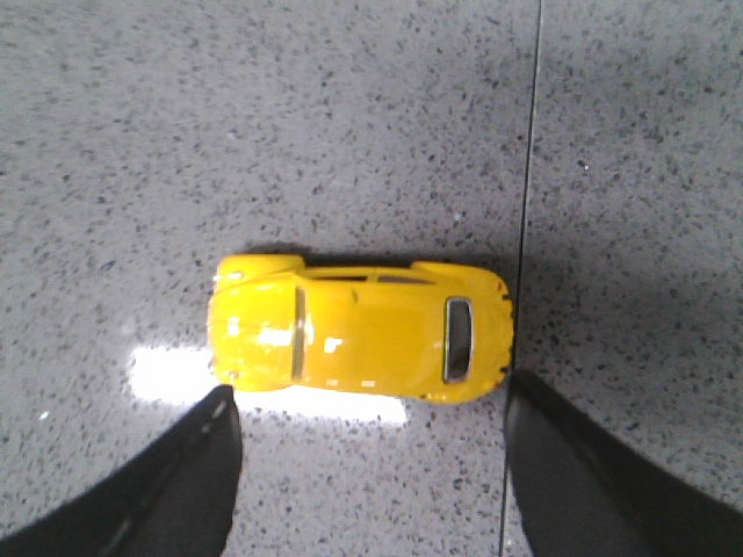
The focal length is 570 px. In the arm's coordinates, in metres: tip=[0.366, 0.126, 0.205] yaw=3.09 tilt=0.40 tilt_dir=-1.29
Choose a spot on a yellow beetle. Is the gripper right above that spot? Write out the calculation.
Yellow beetle: at (422, 330)
Going straight down, the gripper lands at: (407, 372)
Gap right in the picture ≈ 0.004 m
Gap up in the picture ≈ 0.013 m
Picture right, in the arm's axes = (cos(yaw), sin(yaw)) = (cos(3.09), sin(3.09)) = (-0.999, 0.052)
Picture up, in the arm's axes = (-sin(yaw), cos(yaw)) = (-0.052, -0.999)
Move = gap right × picture right + gap up × picture up = 0.004 × (-0.999, 0.052) + 0.013 × (-0.052, -0.999) = (-0.005, -0.013) m
Goal = tip + move = (0.366, 0.126) + (-0.005, -0.013) = (0.361, 0.113) m
Distance to move = √((-0.005)² + (-0.013)²) = 0.014 m
Lined up (within 0.02 m)? 0.014 < 0.02, so yes
